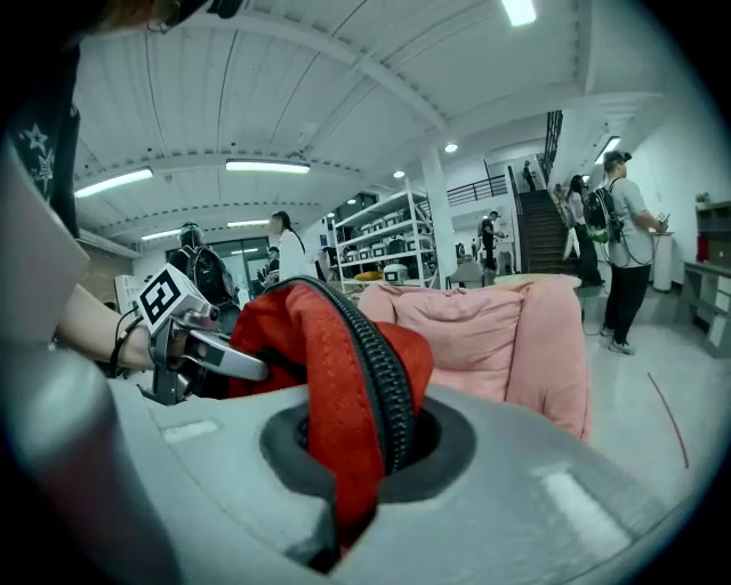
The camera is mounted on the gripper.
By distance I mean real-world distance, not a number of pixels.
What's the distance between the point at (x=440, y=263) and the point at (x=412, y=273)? Roughly 0.45 m
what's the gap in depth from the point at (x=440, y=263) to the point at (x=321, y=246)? Roughly 3.88 m
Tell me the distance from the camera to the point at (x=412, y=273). Roughly 2.55 m
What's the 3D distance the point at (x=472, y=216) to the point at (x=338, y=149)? Roughly 5.44 m
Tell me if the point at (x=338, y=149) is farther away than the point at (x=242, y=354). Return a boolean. True
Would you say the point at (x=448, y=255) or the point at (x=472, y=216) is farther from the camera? The point at (x=472, y=216)
